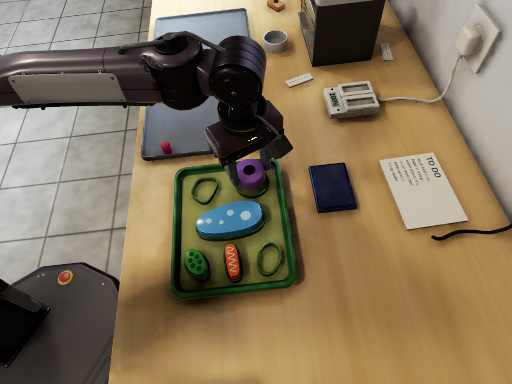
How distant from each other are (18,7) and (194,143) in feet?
8.992

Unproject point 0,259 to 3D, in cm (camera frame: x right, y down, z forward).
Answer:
(-106.9, 28.2, 148.7)

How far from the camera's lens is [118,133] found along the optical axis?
72.25 inches

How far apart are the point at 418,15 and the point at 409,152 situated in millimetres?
370

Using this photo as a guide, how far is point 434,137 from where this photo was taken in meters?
0.701

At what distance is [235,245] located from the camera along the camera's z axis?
1.917 feet

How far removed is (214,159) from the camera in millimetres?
706

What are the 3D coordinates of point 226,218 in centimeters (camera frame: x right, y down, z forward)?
(-5.0, 4.5, 59.7)

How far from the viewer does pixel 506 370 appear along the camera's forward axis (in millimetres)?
479

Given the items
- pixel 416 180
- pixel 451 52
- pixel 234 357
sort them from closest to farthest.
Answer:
pixel 234 357, pixel 416 180, pixel 451 52

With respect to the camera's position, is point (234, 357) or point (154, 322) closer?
point (234, 357)

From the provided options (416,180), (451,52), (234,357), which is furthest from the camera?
(451,52)

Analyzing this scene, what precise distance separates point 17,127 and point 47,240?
0.777 meters

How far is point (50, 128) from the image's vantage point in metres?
1.886

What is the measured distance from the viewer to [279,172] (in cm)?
65.4

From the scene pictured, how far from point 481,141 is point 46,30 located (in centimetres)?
271.1

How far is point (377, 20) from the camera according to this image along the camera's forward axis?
29.64 inches

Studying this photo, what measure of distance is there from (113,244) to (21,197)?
0.554 meters

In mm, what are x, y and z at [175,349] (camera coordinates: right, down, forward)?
(-118, 230, 519)

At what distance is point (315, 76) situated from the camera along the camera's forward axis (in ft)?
2.688

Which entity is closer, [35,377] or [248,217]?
[248,217]

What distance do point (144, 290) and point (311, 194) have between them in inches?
12.94

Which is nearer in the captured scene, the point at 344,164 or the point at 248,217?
the point at 248,217
